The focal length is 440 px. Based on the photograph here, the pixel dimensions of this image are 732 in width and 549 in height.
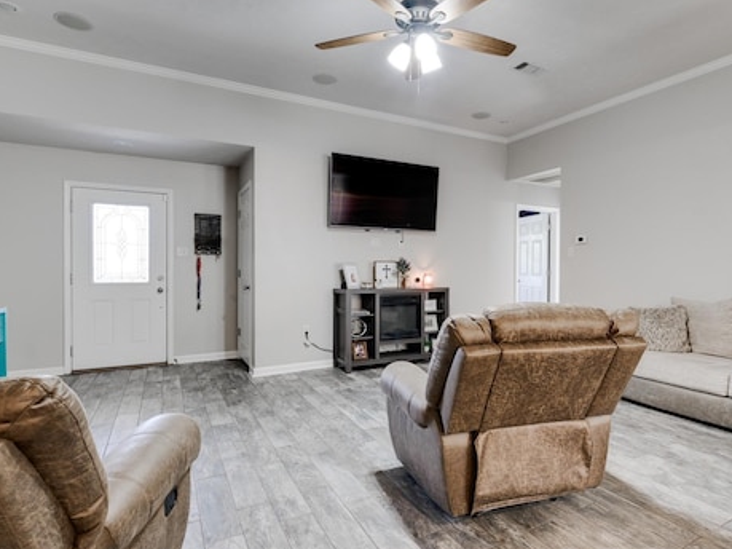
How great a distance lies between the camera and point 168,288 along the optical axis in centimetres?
521

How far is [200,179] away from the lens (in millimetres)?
5340

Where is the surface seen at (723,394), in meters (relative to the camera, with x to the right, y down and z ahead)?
(2.50, 0.84, 2.89)

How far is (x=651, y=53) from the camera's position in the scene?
3.53 meters

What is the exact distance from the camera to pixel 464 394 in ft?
5.58

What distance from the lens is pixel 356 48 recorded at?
365cm

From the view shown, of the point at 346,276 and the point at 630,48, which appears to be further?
the point at 346,276

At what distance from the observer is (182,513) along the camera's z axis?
1.62 m

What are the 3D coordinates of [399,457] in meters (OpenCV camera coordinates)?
(0.19, 0.98, 2.36)

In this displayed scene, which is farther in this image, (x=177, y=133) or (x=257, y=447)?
(x=177, y=133)

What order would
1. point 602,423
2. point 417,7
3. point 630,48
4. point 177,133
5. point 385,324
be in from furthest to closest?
point 385,324 → point 177,133 → point 630,48 → point 417,7 → point 602,423

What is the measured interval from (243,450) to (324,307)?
7.65ft

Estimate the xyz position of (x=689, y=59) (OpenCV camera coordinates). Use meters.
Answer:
(2.80, -1.85, 3.60)

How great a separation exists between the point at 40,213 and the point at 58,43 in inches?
68.8

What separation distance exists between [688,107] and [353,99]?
327cm

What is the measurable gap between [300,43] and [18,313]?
12.6ft

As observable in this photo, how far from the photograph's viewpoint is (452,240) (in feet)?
18.8

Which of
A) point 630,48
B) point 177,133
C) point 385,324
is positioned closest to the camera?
point 630,48

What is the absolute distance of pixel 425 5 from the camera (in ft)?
8.28

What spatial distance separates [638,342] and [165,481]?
1.87 meters

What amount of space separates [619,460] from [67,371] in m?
5.16

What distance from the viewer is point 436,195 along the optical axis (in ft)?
17.9

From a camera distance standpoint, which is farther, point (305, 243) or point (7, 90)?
point (305, 243)
